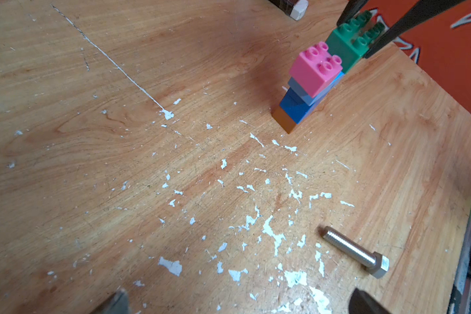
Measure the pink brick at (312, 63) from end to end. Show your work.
Actual span ≈ 3.7 cm
Edge pixels: (301, 51), (330, 83)
Apparent span = √((330 - 301)² + (83 - 51)²) = 43 px
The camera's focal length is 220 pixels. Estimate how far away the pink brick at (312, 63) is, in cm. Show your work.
Distance from the camera = focal length · actual span / apparent span = 220 · 3.7 / 43 = 18.9 cm
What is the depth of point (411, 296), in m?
0.234
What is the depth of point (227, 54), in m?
0.304
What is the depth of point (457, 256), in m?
0.281
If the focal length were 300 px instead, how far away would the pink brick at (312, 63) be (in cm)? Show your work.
Distance from the camera = focal length · actual span / apparent span = 300 · 3.7 / 43 = 25.8 cm
